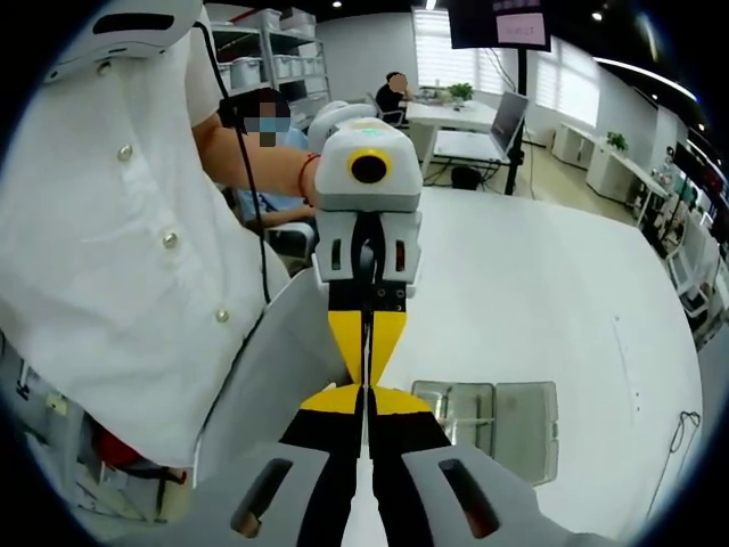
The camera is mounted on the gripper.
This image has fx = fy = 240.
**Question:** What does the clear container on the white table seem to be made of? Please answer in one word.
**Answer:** Plastic

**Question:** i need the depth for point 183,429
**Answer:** 5.7 inches.

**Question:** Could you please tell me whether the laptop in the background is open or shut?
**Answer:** The laptop is open.

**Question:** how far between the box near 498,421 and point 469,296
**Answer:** 9.5 inches.

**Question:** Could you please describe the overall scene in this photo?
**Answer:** This is a wide-angle view of a bright office or lab, with gripper devices with yellow and black tips in front of a large white table. A person in a white buttoned shirt stands on the left, and other people are seated farther back. Shelves with bins, a laptop, green plants and windows with blinds are visible in the background.

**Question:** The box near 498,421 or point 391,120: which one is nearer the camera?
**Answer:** The box near 498,421.

